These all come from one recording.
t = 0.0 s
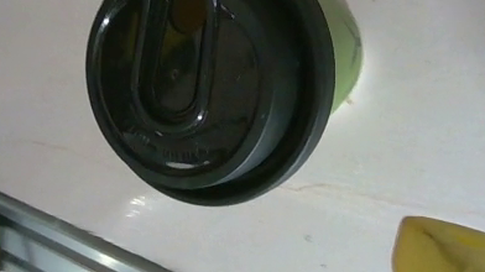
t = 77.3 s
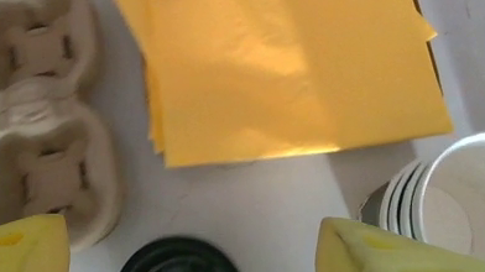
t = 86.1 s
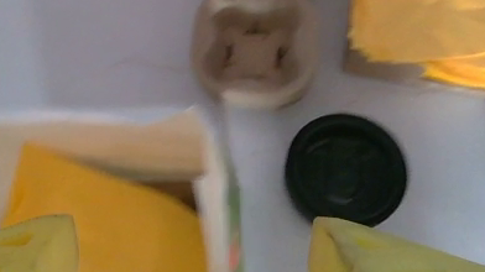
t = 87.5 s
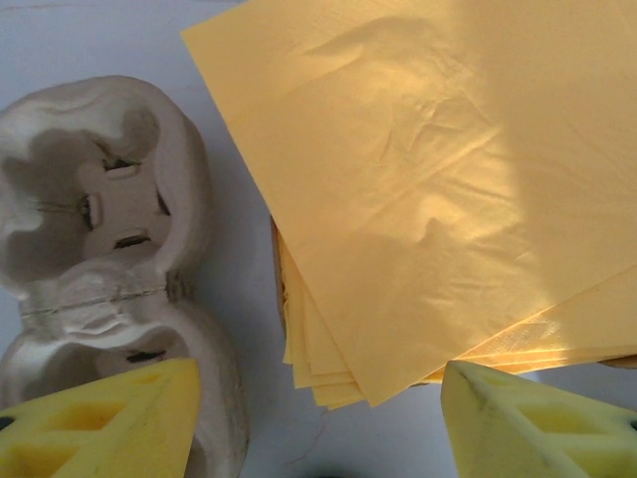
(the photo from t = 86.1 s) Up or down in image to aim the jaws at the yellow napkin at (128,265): down
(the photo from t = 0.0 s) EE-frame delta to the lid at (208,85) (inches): 0.2 right; 0.2 up; 2.1 forward
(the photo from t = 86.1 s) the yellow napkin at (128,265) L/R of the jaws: left
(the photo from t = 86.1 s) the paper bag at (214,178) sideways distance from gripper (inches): 0.3 right
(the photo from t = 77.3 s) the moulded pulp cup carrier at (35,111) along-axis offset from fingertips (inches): 8.8
